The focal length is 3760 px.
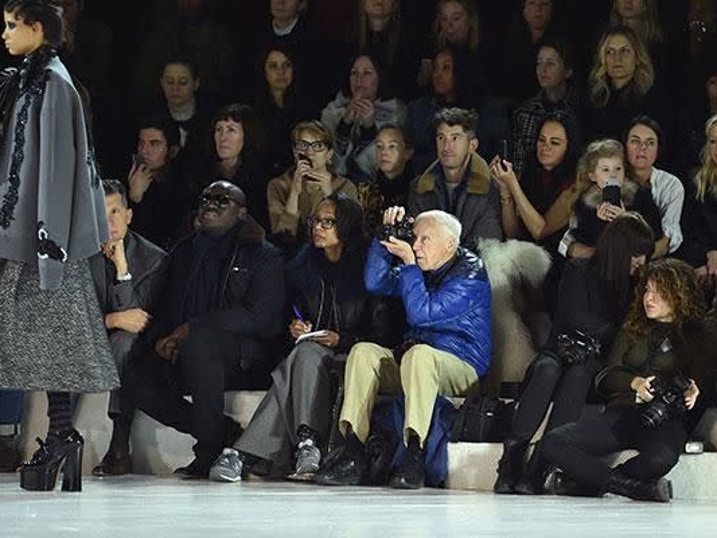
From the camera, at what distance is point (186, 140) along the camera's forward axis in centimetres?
1758

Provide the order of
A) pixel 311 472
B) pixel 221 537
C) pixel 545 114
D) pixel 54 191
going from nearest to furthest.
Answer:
1. pixel 221 537
2. pixel 54 191
3. pixel 311 472
4. pixel 545 114

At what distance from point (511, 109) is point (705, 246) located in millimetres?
2401

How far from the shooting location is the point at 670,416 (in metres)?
12.1

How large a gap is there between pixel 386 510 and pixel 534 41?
6.67 meters

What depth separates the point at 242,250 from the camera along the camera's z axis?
14.5m

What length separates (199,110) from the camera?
1789 centimetres

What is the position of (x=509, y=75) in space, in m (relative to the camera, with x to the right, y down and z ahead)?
(0.68, -0.87, 16.87)

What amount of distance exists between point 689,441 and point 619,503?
0.82 meters

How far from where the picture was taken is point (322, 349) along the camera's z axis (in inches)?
545

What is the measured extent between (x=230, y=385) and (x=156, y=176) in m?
3.02

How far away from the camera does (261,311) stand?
14.2 metres

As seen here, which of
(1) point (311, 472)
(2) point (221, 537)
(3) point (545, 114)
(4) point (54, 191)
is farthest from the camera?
(3) point (545, 114)

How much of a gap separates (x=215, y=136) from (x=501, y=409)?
12.9ft

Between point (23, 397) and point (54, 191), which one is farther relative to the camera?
point (23, 397)

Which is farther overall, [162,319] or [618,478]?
[162,319]

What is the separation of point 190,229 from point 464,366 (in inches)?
110

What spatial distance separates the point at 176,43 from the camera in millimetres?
18520

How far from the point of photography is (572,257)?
1396 centimetres

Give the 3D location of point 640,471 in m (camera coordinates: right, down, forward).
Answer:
(0.90, 0.64, 11.93)

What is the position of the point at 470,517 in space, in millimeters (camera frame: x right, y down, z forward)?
(296, 657, 9944)

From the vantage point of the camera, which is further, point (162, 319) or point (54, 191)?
point (162, 319)

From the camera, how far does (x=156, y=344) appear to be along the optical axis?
14.5 metres
